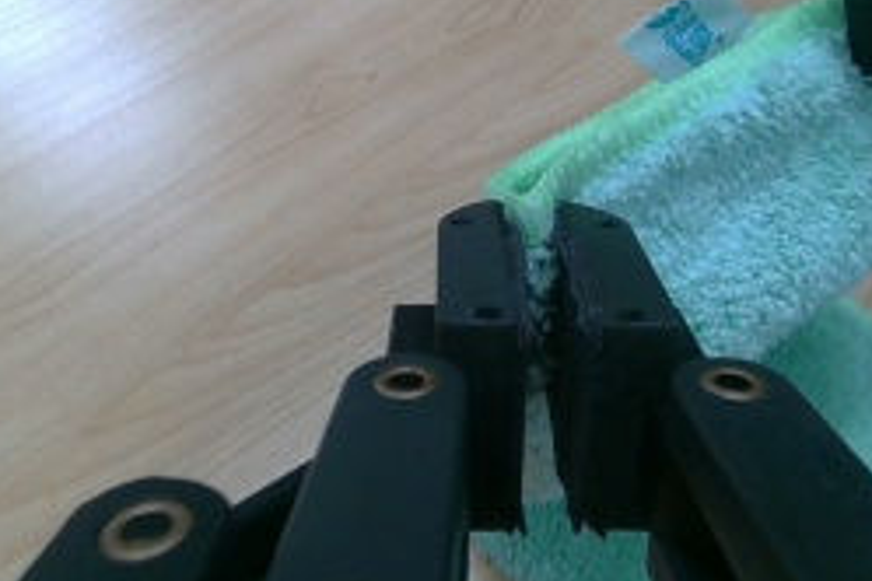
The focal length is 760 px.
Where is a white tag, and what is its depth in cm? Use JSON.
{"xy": [702, 26], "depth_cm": 13.0}
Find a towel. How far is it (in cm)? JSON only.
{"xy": [772, 166], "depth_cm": 11.9}
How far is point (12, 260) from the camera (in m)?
0.224
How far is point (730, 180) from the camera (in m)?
0.115
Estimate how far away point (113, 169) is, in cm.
24.6
